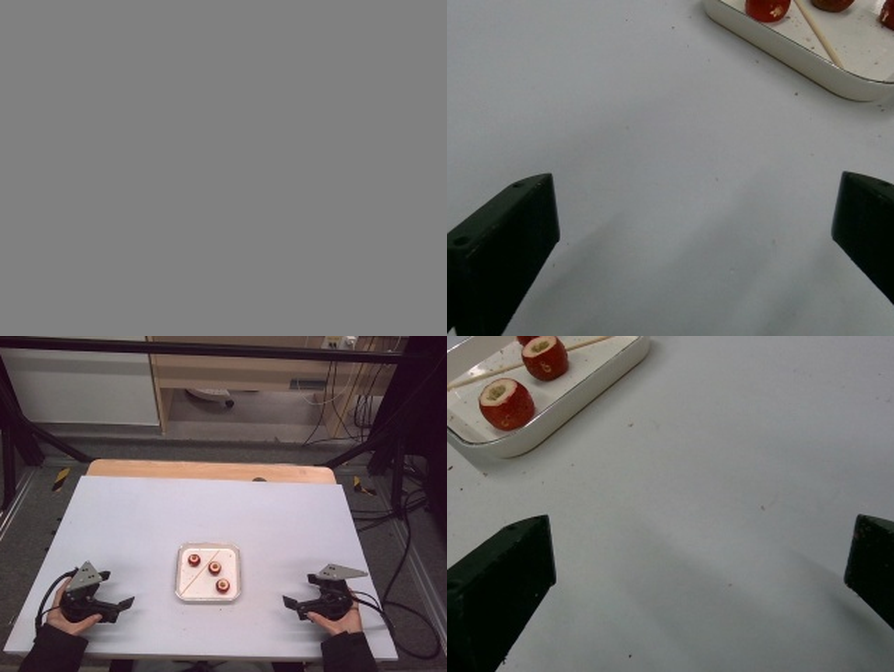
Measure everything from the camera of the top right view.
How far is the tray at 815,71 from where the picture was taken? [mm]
171 mm.
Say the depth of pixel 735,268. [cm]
11.6 cm.
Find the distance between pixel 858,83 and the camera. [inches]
6.2 in.
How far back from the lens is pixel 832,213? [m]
0.133 m.
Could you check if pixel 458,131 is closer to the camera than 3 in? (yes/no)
No.
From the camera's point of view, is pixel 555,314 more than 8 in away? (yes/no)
No.
